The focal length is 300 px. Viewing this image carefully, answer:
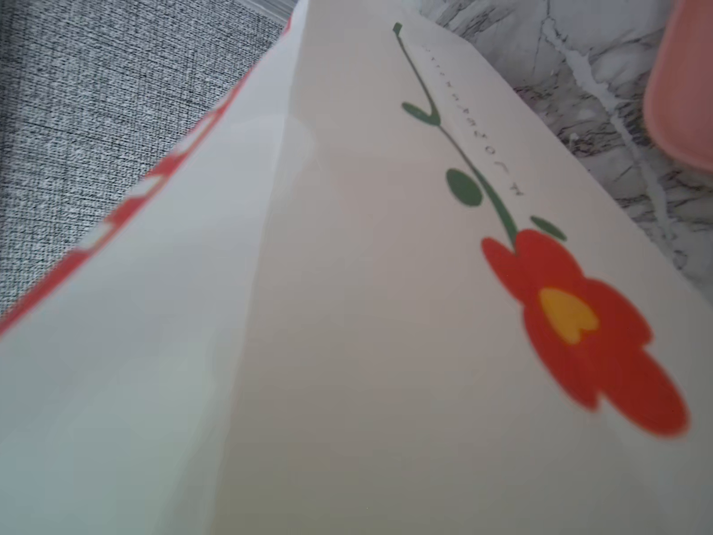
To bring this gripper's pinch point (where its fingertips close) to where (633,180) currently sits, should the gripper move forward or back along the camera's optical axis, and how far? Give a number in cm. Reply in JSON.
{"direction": "forward", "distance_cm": 4.6}

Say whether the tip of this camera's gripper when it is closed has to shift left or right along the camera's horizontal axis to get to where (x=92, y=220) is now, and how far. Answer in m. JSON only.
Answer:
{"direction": "left", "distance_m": 0.347}

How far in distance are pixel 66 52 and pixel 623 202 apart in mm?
585

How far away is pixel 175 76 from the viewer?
424 millimetres

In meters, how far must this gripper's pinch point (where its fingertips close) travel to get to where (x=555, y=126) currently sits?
0.185

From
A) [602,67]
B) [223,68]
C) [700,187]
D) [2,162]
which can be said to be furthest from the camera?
[223,68]

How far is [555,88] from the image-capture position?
0.563 ft

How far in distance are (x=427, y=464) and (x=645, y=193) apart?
16.3 centimetres

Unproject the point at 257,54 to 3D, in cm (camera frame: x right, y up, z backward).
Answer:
(-16.8, 33.7, -48.8)

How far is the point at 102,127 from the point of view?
0.383 meters

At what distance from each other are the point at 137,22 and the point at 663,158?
582 millimetres

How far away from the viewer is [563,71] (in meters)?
0.168

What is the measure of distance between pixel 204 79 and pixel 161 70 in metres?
0.058

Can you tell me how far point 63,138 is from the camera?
0.361m

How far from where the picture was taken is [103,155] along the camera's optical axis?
0.385m

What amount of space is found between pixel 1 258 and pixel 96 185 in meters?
0.126

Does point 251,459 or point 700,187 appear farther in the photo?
point 700,187

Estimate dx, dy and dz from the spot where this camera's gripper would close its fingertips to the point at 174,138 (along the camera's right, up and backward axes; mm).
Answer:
(-266, 227, -333)

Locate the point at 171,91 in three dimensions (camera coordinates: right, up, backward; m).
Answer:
(-0.273, 0.243, -0.423)

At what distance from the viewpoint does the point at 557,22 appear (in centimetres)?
17.2

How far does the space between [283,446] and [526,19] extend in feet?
0.828

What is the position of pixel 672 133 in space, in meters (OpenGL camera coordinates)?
(0.131, 0.052, -0.127)

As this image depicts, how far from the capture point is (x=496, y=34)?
20.4cm

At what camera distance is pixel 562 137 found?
0.168 meters

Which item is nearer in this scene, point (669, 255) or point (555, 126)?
point (669, 255)

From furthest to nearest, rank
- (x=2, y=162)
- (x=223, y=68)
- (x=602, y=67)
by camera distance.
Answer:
(x=223, y=68)
(x=2, y=162)
(x=602, y=67)

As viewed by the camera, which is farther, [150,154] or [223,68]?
[223,68]
